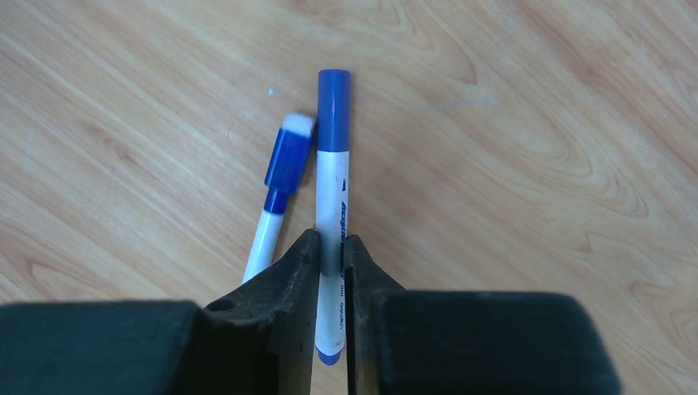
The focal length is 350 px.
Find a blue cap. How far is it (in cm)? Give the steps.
Pixel: (335, 78)
Endpoints: (333, 151), (335, 69)
Size in pixels = √((335 - 333)² + (151 - 69)²) = 82 px
Actual size ≈ 2.9 cm
Distance from the camera = focal length · actual size / size in pixels = 350 · 2.9 / 82 = 12.4 cm
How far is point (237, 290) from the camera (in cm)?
8.3
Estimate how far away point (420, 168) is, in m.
0.145
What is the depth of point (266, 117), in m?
0.142
